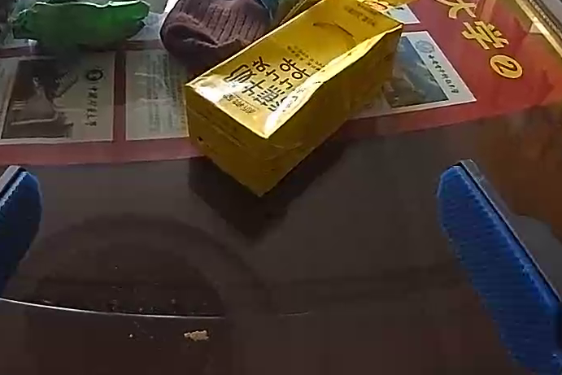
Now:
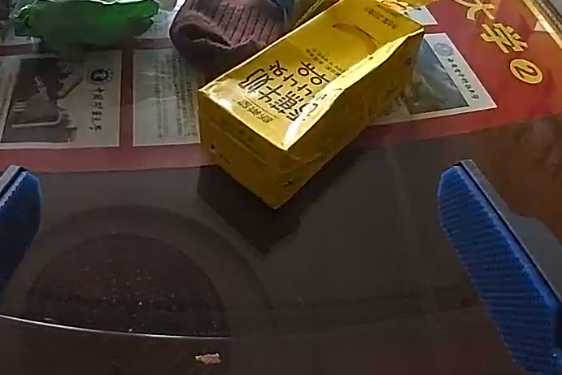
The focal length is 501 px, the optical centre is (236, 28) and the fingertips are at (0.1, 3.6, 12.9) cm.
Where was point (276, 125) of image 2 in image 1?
[258, 116]
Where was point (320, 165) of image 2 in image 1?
[303, 155]
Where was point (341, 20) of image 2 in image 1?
[321, 19]
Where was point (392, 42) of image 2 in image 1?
[370, 39]
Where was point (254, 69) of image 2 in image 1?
[237, 65]
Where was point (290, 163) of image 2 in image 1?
[272, 151]
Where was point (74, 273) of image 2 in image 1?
[72, 261]
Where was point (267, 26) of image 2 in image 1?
[254, 26]
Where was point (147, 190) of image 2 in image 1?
[141, 183]
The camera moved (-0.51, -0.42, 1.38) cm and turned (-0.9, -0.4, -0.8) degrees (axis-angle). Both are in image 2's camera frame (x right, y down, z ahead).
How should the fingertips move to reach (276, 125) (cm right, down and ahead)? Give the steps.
Match in image 1: (258, 116)
Lens distortion: small
With the camera's turn undone = (258, 116) rotated by (0.9, 0.4, 0.8) degrees = (260, 108)
Shift in y = 108 − 125 = -17 px
Pixels from centre = 108 − 28 = 80 px
Depth = (focal length × move down − pixels from centre × move ahead) ÷ shift = (501 × (-0.42) − 80 × 1.38) ÷ (-17) = (-210.42 − 110.4) ÷ (-17) = -320.82 ÷ (-17) = 18.9 cm
Right of the camera = (x − centre x) × depth ÷ focal length = (276 − 236) × 18.9 ÷ 501 = 1.5 cm
Down from the camera = (y − centre y) × depth ÷ focal length = (125 − 28) × 18.9 ÷ 501 = 3.7 cm
Offset = (right, down, depth) − fingertips = (1.5, 3.7, 18.9) − (0.1, 3.6, 12.9) = (1.4, 0.1, 6.0) cm
Would the fingertips close on that exact spot? no
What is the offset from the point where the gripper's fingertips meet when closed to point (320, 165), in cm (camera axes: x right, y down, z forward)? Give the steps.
Match in image 1: (303, 155)
Lens distortion: small
With the camera's turn undone = (303, 155) rotated by (0.9, 0.4, 0.8) degrees = (305, 148)
Shift in y = 148 − 165 = -17 px
Pixels from centre = 148 − 28 = 120 px
Depth = (focal length × move down − pixels from centre × move ahead) ÷ shift = (501 × (-0.42) − 120 × 1.38) ÷ (-17) = (-210.42 − 165.6) ÷ (-17) = -376.02 ÷ (-17) = 22.1 cm
Right of the camera ≈ 3.9 cm
Down from the camera ≈ 6.3 cm
Offset = (right, down, depth) − fingertips = (3.9, 6.3, 22.1) − (0.1, 3.6, 12.9) = (3.8, 2.7, 9.2) cm
Would the fingertips close on that exact spot? no
